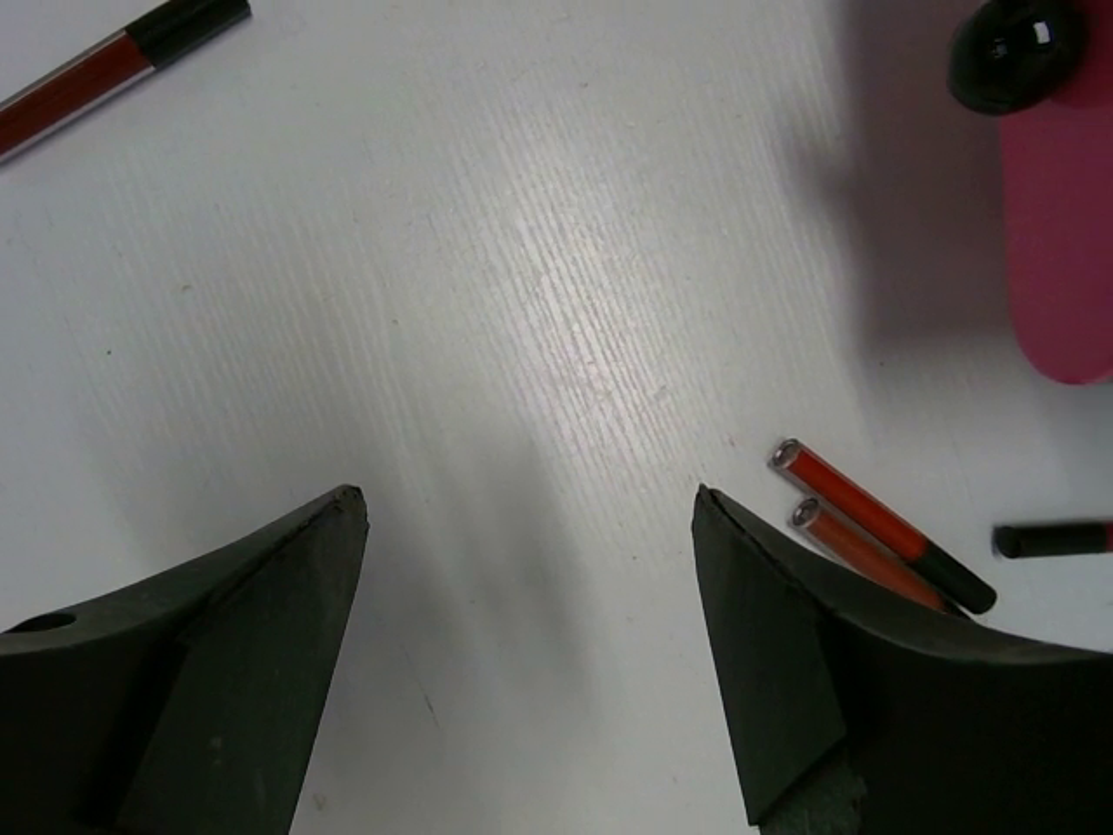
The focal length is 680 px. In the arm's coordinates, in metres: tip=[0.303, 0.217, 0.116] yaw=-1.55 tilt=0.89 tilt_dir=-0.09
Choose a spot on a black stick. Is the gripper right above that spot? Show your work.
Black stick: pixel (1053, 540)
Spot straight below the gripper: (502, 471)
Error right in the image ≈ 0.218 m
Error up in the image ≈ -0.028 m
Image right, in the arm's axes = (cos(yaw), sin(yaw)) = (cos(-1.55), sin(-1.55)) = (0.021, -1.000)
Image up, in the arm's axes = (-sin(yaw), cos(yaw)) = (1.000, 0.021)
Move = error right · image right + error up · image up = 0.218 · (0.021, -1.000) + (-0.028) · (1.000, 0.021) = (-0.023, -0.219) m
Goal = tip + move = (0.303, 0.217) + (-0.023, -0.219) = (0.280, -0.002) m
Distance to move = √((-0.023)² + (-0.219)²) = 0.220 m
Lined up (within 0.02 m)? 0.220 ≥ 0.02, so no
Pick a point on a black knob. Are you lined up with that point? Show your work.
Black knob: pixel (1018, 53)
Spot straight below the gripper: (502, 471)
Error right in the image ≈ 0.124 m
Error up in the image ≈ 0.112 m
Image right, in the arm's axes = (cos(yaw), sin(yaw)) = (cos(-1.55), sin(-1.55)) = (0.021, -1.000)
Image up, in the arm's axes = (-sin(yaw), cos(yaw)) = (1.000, 0.021)
Move = error right · image right + error up · image up = 0.124 · (0.021, -1.000) + 0.112 · (1.000, 0.021) = (0.115, -0.122) m
Goal = tip + move = (0.303, 0.217) + (0.115, -0.122) = (0.418, 0.095) m
Distance to move = √(0.115² + (-0.122)²) = 0.168 m
Lined up (within 0.02 m)? 0.168 ≥ 0.02, so no
